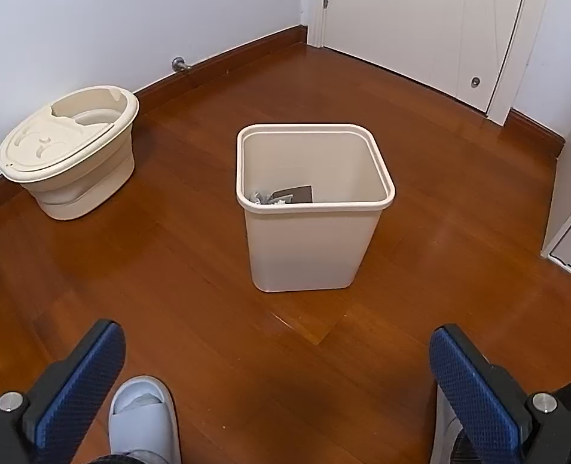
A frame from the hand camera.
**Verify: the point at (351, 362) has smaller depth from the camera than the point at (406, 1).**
Yes

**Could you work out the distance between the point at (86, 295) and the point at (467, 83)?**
Roughly 140.0 cm

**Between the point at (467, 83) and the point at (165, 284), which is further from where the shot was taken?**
The point at (467, 83)

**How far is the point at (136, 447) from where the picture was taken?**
Roughly 42.9 cm

